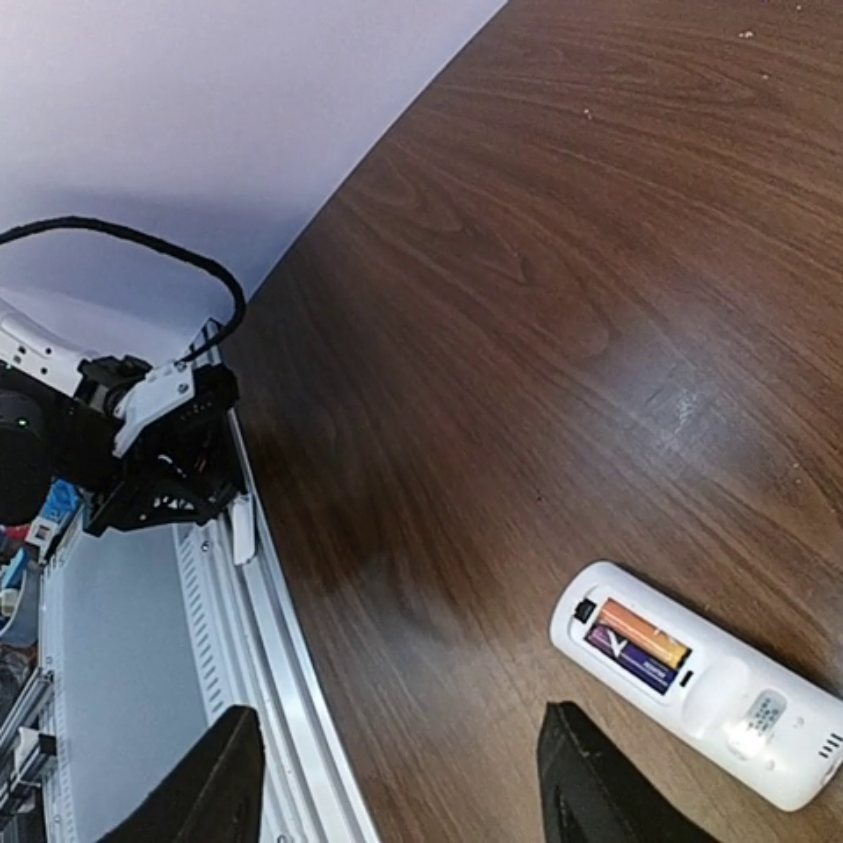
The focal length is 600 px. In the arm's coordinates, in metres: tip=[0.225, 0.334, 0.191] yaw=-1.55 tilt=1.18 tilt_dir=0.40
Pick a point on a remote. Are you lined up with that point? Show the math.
Remote: pixel (698, 687)
Where the gripper would land if lowered straight down: (680, 735)
Offset right in the picture ≈ 0.011 m
Offset up in the picture ≈ 0.018 m
Picture right, in the arm's axes = (cos(yaw), sin(yaw)) = (cos(-1.55), sin(-1.55)) = (0.021, -1.000)
Picture up, in the arm's axes = (-sin(yaw), cos(yaw)) = (1.000, 0.021)
Move = offset right × picture right + offset up × picture up = 0.011 × (0.021, -1.000) + 0.018 × (1.000, 0.021) = (0.018, -0.011) m
Goal = tip + move = (0.225, 0.334) + (0.018, -0.011) = (0.243, 0.323) m
Distance to move = √(0.018² + (-0.011)²) = 0.021 m
Lined up (within 0.02 m)? 0.021 ≥ 0.02, so no
